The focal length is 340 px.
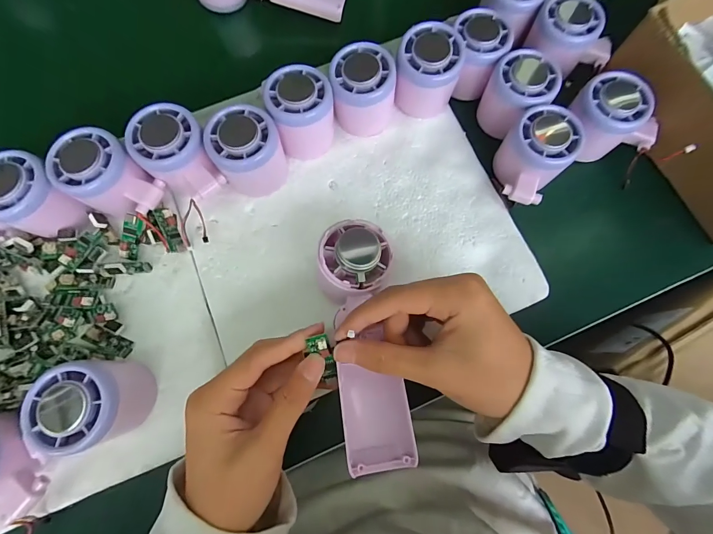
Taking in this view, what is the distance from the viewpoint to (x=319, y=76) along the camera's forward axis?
0.919ft

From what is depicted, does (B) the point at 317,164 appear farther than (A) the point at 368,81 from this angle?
Yes

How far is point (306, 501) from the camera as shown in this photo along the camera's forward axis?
1.055ft

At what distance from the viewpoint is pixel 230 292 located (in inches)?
11.45

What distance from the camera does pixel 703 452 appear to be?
204 millimetres

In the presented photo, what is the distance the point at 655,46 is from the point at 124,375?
488 mm

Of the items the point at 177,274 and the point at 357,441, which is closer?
the point at 357,441

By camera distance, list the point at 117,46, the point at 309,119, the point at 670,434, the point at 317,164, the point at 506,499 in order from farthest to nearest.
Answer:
the point at 117,46 > the point at 506,499 > the point at 317,164 > the point at 309,119 > the point at 670,434

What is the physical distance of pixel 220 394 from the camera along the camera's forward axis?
0.216m

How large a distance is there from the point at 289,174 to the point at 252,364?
0.173 metres

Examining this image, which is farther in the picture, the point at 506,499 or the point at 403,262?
the point at 506,499

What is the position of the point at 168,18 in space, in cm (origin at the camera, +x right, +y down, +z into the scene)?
(-35.7, -47.3, 65.4)

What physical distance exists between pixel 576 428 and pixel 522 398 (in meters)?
0.034

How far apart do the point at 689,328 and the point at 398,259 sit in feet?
0.852

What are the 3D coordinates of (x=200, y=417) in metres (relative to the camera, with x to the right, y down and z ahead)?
(-0.096, 0.093, 0.212)

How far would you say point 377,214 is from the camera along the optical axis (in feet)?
1.003

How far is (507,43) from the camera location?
29.8cm

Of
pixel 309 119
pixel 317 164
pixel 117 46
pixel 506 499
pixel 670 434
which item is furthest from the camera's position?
pixel 117 46

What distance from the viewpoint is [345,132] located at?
12.97 inches

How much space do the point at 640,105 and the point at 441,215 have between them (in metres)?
0.181

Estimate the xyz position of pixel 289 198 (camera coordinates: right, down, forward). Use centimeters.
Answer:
(-6.1, -6.2, 31.1)

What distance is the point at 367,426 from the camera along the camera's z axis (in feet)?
0.717

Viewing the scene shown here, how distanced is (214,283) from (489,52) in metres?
0.310
